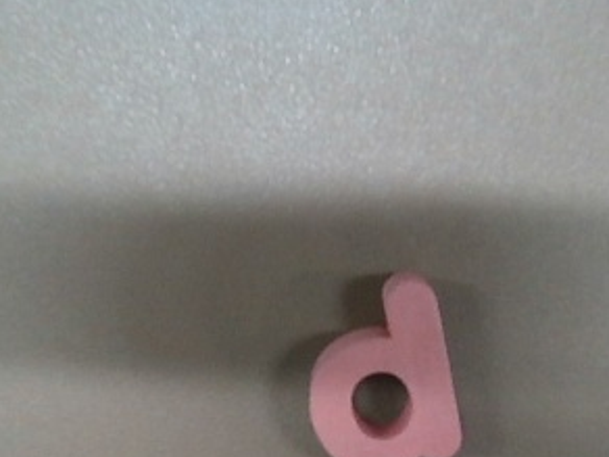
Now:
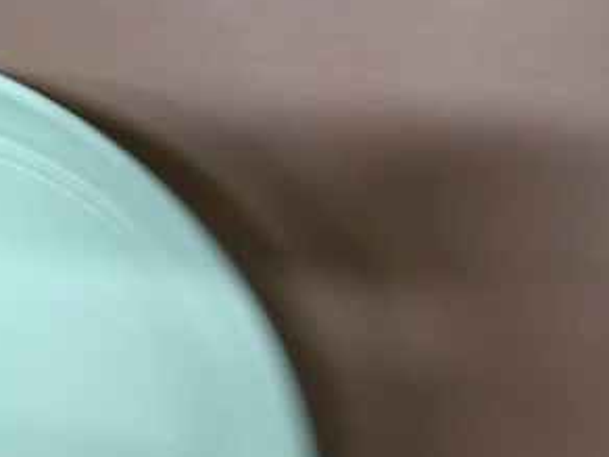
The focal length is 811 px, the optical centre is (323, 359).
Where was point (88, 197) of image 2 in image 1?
out of view
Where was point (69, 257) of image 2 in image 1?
out of view
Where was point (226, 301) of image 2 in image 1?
out of view
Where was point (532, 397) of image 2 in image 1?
out of view
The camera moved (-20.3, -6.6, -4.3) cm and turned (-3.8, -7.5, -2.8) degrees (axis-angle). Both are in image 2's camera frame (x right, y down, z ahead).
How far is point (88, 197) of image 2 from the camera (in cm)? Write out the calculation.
Match in image 1: out of view, so can't triangulate
Estimated depth ≈ 17.7 cm
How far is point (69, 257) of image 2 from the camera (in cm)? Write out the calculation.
Match in image 1: out of view, so can't triangulate
Estimated depth ≈ 18.5 cm
